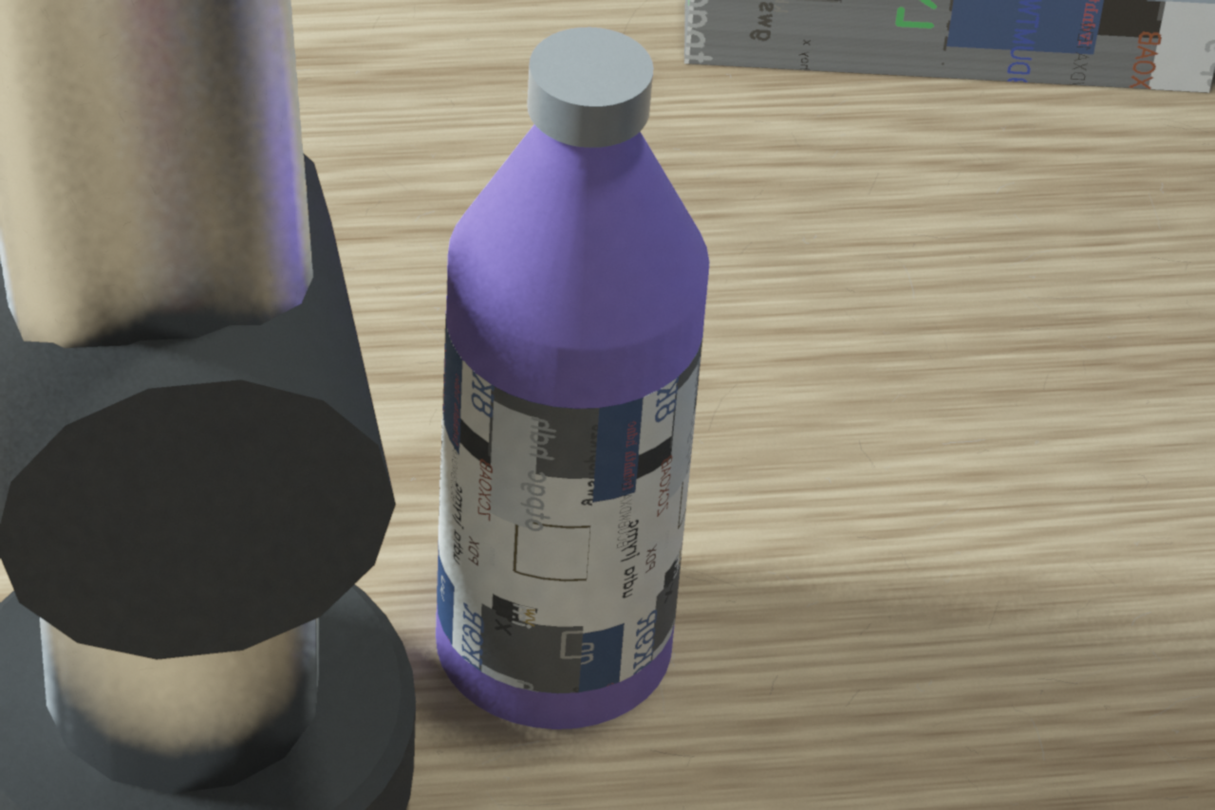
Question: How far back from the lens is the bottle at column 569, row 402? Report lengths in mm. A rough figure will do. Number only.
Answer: 933

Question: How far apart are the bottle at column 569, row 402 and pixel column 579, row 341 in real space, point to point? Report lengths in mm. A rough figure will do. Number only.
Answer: 20

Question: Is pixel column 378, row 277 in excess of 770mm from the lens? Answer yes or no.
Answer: yes

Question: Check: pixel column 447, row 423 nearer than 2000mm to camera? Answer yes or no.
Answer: yes

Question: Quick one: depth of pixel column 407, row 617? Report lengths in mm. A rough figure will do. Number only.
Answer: 1047

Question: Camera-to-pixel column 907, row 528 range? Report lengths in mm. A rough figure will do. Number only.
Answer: 1082

